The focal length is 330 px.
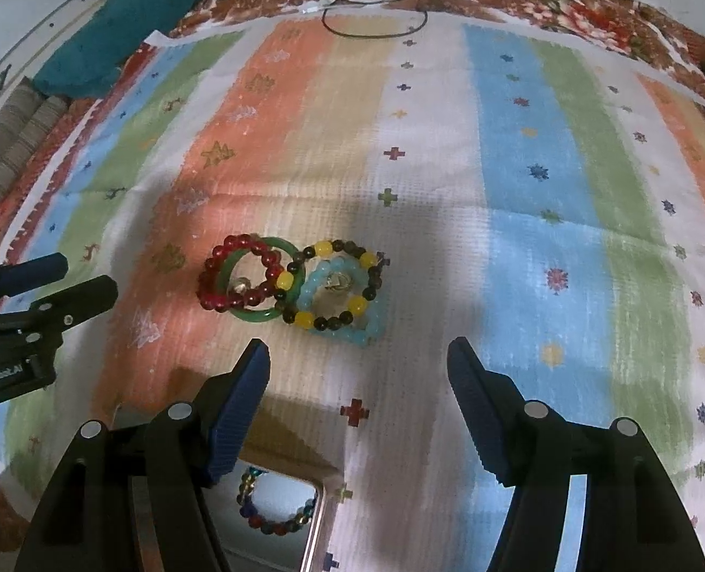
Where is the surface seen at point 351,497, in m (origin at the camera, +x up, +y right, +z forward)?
(-0.141, -0.002, 0.188)

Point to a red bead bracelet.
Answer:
(213, 284)

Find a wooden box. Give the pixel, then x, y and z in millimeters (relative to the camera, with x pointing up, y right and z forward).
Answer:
(316, 525), at (-160, -25, 179)

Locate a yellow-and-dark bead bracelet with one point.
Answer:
(324, 250)

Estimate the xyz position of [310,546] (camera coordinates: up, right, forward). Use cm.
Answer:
(-17.7, -3.0, 17.2)

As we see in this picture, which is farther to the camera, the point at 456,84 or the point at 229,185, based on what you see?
the point at 456,84

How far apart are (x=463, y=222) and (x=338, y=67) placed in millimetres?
274

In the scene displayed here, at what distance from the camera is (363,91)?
1.097ft

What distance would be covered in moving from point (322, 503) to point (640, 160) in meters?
0.475

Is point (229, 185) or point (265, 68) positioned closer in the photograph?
point (229, 185)

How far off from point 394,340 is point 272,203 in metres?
0.159

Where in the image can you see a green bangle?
(257, 315)

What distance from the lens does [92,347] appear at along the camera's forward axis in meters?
0.241

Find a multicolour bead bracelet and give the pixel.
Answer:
(273, 517)

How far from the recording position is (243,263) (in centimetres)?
26.4

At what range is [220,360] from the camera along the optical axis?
0.234 metres

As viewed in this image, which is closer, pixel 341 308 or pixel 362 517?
pixel 362 517

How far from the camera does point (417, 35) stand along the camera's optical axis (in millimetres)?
381

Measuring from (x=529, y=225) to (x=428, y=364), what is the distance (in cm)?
14.2

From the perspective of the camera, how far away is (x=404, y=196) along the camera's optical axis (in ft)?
0.887

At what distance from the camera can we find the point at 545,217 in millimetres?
247

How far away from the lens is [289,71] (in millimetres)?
368
